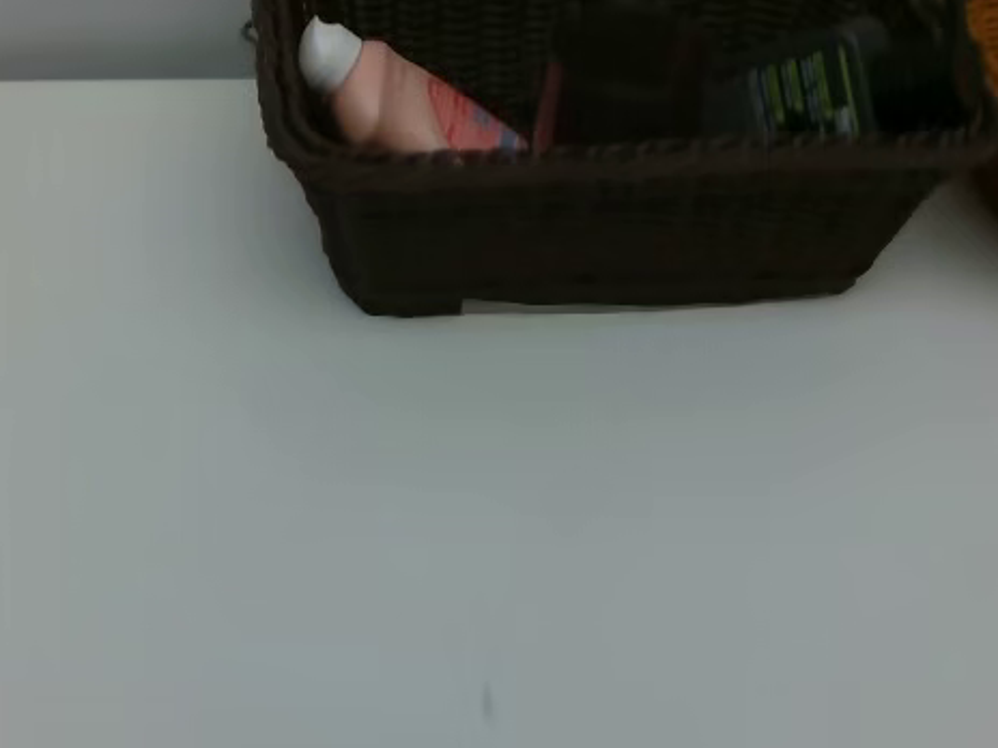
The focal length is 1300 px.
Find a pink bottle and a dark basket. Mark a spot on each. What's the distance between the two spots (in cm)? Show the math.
Pink bottle: pixel (390, 106), depth ≈ 55.4 cm
Dark basket: pixel (710, 220), depth ≈ 53.2 cm
Gap in the image plane ≈ 14.1 cm
Depth gap = 55.4 - 53.2 = 2.2 cm
Distance = √(gap in the image plane² + depth gap²) = √(14.1² + 2.2²) = 14.3 cm
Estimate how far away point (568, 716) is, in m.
0.460
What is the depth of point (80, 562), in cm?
49.1
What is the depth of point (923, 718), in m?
0.464
